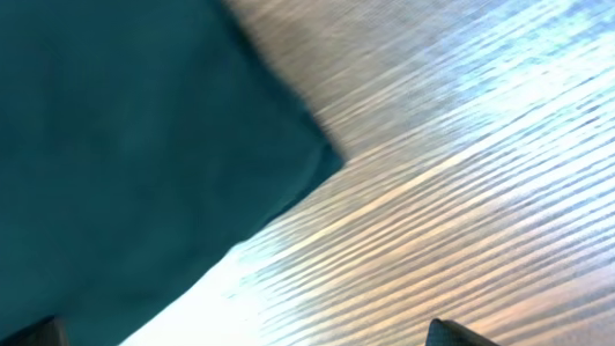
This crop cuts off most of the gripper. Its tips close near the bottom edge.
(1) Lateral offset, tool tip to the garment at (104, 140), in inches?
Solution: Left: 2.4 inches
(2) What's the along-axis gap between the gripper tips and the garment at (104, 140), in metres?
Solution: 0.072 metres
